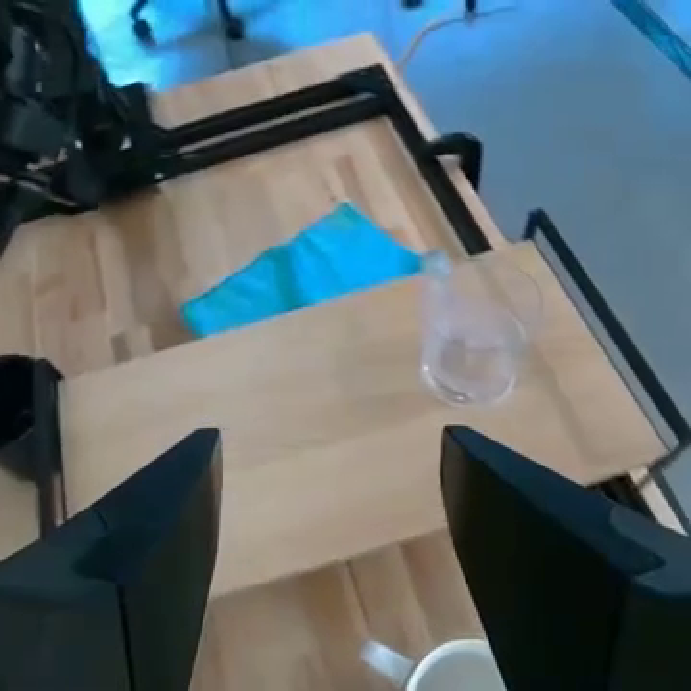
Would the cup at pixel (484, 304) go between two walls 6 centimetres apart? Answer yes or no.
No.
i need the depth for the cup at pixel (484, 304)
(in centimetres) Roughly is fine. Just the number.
48
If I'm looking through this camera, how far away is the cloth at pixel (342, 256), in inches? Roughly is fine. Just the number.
28
